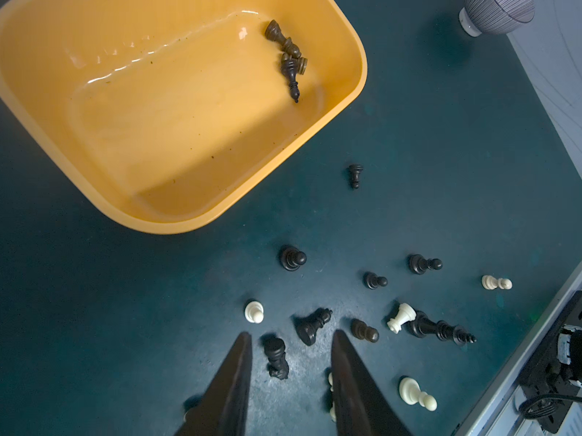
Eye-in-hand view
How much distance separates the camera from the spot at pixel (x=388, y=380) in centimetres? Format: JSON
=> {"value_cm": 24.4}
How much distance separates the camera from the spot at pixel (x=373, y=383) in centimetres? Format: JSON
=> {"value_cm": 7.0}
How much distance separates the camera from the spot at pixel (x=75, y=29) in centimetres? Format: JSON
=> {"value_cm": 16.4}
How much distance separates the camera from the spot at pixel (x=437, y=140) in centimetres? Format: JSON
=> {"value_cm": 32.6}
